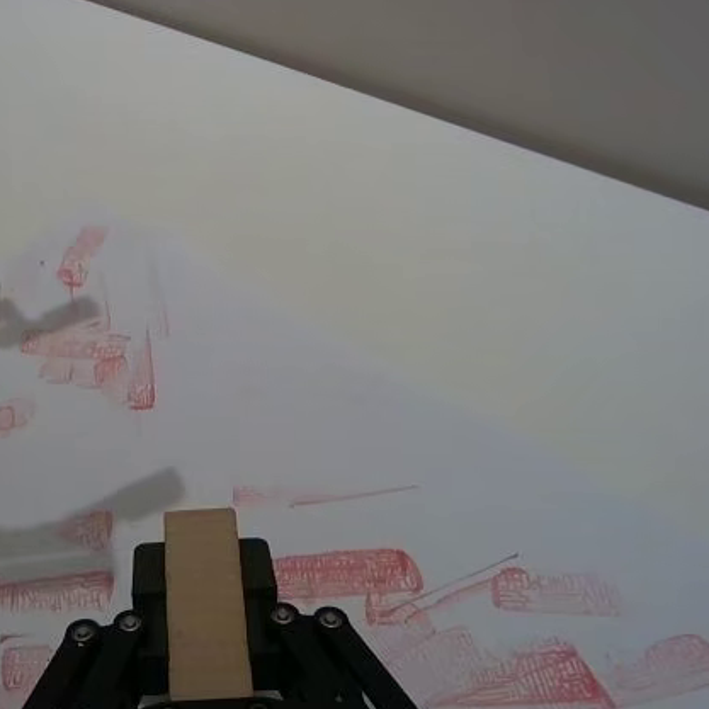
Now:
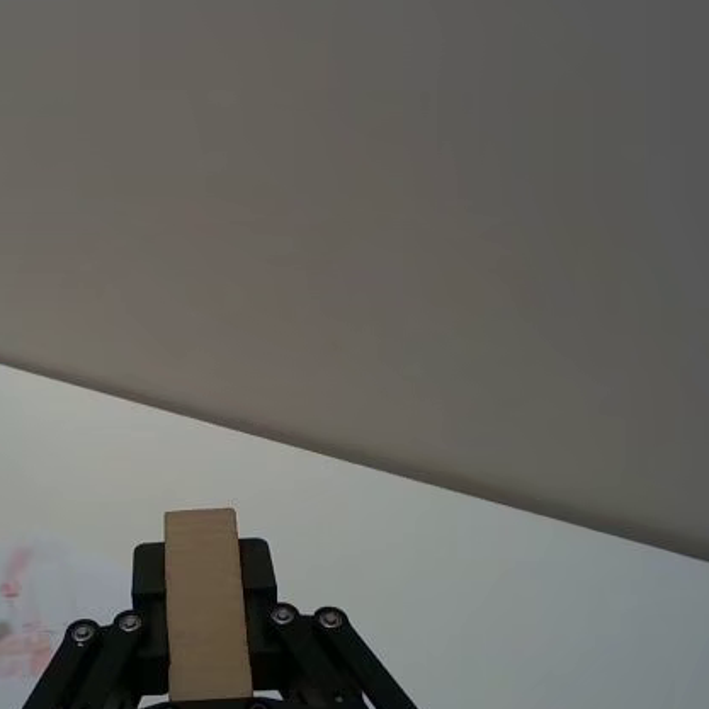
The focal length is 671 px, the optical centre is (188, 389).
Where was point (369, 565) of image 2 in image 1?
[628, 313]
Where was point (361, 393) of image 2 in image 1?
[649, 76]
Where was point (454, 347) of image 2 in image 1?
out of view
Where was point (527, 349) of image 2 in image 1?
out of view
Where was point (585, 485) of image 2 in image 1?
out of view
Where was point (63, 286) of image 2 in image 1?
out of view
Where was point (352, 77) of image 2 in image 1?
out of view
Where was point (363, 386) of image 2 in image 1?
[659, 63]
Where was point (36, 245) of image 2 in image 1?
out of view
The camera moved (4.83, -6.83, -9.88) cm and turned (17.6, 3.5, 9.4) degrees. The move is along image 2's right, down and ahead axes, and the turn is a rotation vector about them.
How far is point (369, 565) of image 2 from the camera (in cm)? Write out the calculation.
In image 1: (628, 313)
Lens distortion: small
Corrected for the turn = (628, 313) rotated by (-17.6, -3.5, -9.4) degrees = (570, 454)
Shift in x = 570 - 369 = 201 px
Pixels from centre = 570 - 188 = 382 px
Depth = (focal length · move right - pixels from centre · move ahead) / shift = (671 · 4.83 - 382 · (-9.88)) / 201 = (3240.93 - (-3774.16)) / 201 = 7015.09 / 201 = 34.9 cm
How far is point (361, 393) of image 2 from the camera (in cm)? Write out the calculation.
In image 1: (649, 76)
Lens distortion: small
Corrected for the turn = (649, 76) rotated by (-17.6, -3.5, -9.4) degrees = (517, 251)
Shift in x = 517 - 361 = 156 px
Pixels from centre = 517 - 188 = 329 px
Depth = (focal length · move right - pixels from centre · move ahead) / shift = (671 · 4.83 - 329 · (-9.88)) / 156 = (3240.93 - (-3250.52)) / 156 = 6491.45 / 156 = 41.6 cm
